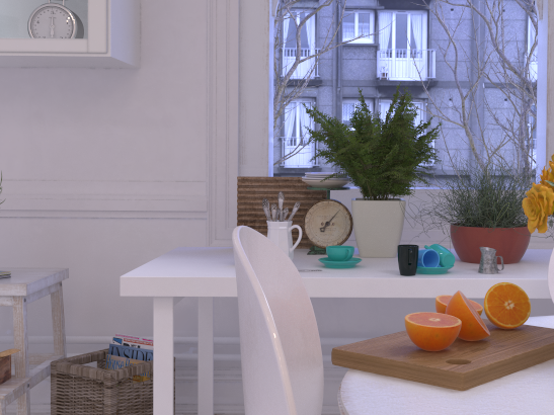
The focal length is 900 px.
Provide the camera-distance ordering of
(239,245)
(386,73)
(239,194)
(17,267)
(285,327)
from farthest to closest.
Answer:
(386,73)
(17,267)
(239,194)
(285,327)
(239,245)

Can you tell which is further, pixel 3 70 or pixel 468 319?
pixel 3 70

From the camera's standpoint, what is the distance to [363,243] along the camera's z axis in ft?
8.82

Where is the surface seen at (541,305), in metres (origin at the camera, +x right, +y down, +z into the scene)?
(0.97, 0.36, 3.22)

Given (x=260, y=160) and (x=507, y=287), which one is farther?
(x=260, y=160)

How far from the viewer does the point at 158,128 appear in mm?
3306

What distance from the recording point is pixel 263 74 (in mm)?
3298

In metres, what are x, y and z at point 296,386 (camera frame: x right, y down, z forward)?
(0.03, 0.24, 1.21)

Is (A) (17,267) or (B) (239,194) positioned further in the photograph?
(A) (17,267)

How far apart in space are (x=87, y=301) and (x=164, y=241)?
0.35m

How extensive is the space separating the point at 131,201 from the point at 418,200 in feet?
3.42

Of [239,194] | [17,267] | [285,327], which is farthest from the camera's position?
[17,267]

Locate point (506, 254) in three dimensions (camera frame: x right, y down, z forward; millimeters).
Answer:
(652, 135, 2505)

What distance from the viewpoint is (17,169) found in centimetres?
336

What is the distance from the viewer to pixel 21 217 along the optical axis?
337cm

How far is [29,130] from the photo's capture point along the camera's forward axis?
3.35 metres

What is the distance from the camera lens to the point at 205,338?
3000 mm

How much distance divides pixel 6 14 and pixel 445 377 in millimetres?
2235

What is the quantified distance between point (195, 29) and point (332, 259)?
1213mm

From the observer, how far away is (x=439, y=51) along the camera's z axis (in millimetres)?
6477

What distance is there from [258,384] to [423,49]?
583cm

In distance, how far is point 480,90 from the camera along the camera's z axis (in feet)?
21.2

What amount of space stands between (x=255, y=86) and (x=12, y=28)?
0.85m
